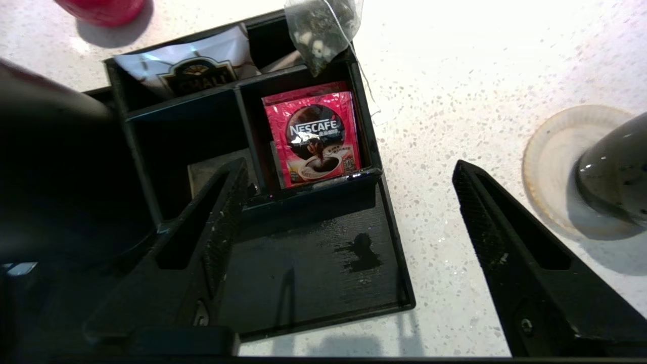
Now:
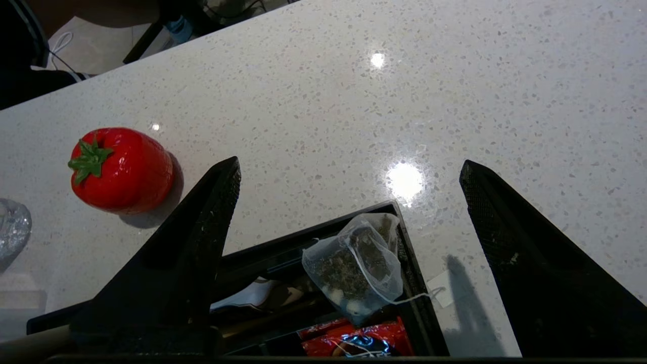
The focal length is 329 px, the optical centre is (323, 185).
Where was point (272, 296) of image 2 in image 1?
[246, 62]
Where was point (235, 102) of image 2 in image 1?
out of view
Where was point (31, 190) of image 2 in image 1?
out of view
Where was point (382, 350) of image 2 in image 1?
[328, 118]
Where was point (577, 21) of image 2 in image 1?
out of view
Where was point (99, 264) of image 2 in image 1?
[53, 78]
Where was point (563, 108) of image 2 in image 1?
out of view
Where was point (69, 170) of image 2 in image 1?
out of view
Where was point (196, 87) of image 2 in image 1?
out of view
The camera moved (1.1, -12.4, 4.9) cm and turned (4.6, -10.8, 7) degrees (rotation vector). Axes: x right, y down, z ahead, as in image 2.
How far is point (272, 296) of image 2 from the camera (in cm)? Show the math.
In image 1: (246, 62)
Lens distortion: small
Corrected for the turn = (246, 62) rotated by (-4.6, 10.8, -7) degrees = (298, 100)
Disparity in y = 100 - 296 = -196 px
Pixels from centre = 100 - 185 = -85 px
Depth = (focal length * move down - pixels from centre * move ahead) / disparity = (329 * (-12.4) - (-85) * 4.9) / (-196) = (-4079.6 - (-416.5)) / (-196) = -3663.1 / (-196) = 18.7 cm
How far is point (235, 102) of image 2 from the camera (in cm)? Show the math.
In image 1: out of view, so can't triangulate
Depth by eye ~ 30.8 cm
